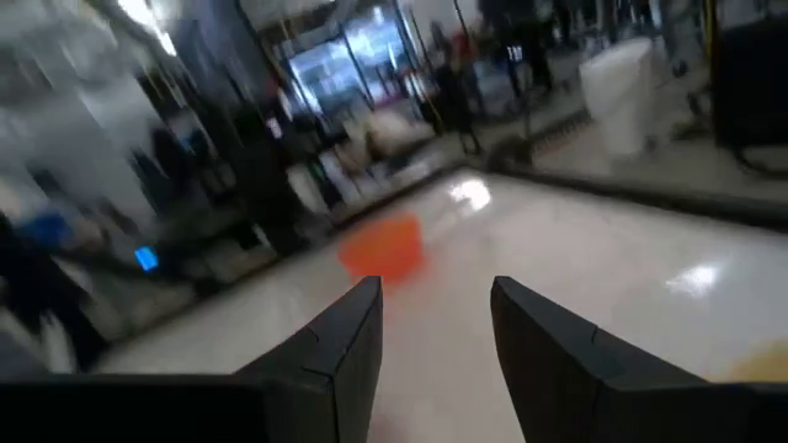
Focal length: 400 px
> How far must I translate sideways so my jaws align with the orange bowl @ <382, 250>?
left: 0.031m
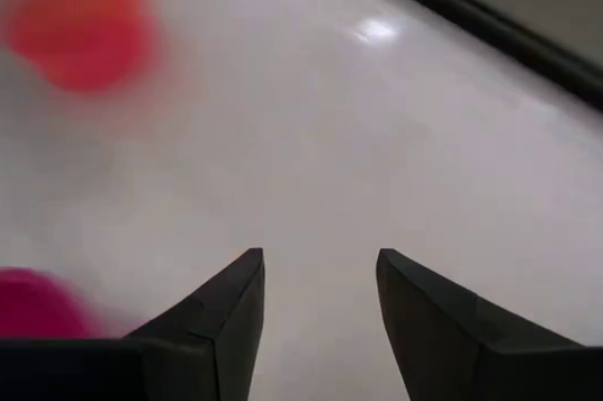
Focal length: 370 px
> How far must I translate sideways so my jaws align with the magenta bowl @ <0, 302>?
left: 0.151m
